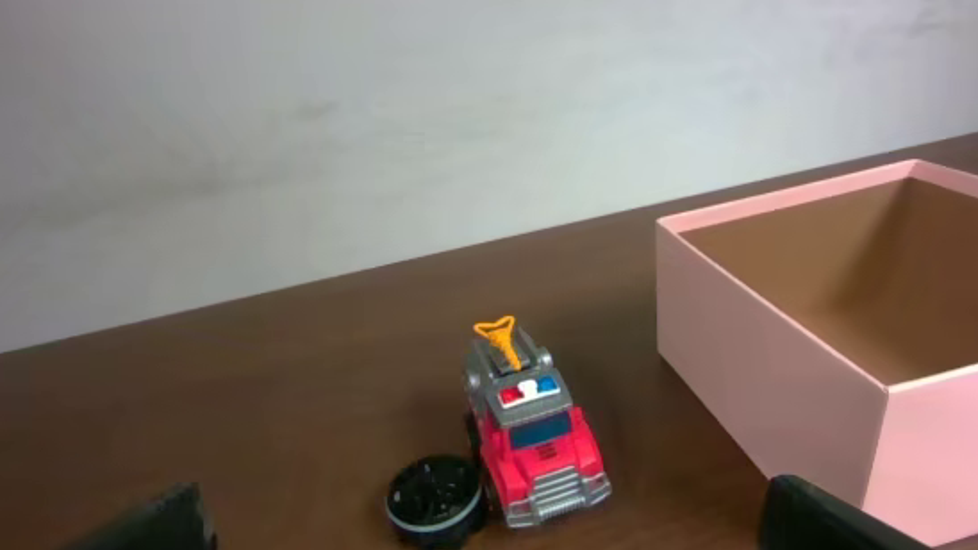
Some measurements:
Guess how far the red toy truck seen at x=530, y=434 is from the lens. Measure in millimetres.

Its depth is about 286 mm.

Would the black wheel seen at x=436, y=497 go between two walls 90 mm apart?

yes

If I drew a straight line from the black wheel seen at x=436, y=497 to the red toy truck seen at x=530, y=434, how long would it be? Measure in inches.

approx 2.5 in

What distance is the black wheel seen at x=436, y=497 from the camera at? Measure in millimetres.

Somewhere near 305 mm.

